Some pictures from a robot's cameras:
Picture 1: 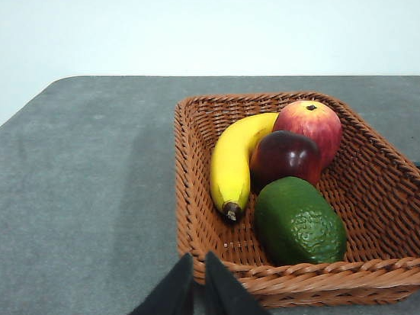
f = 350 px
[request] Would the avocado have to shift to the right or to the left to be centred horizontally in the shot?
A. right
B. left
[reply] B
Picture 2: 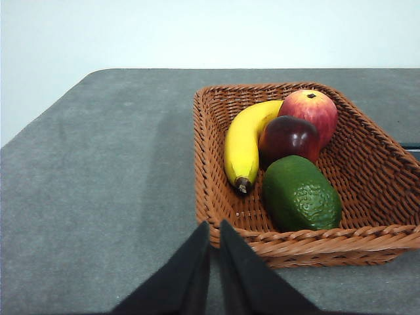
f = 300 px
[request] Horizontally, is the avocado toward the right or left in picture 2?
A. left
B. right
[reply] B
